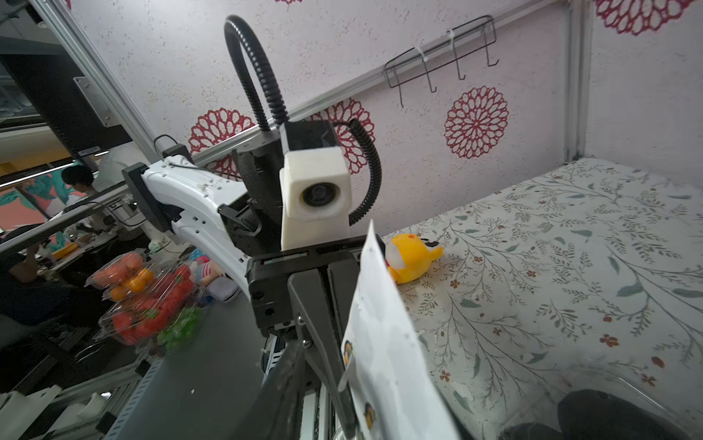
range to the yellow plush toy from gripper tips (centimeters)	40
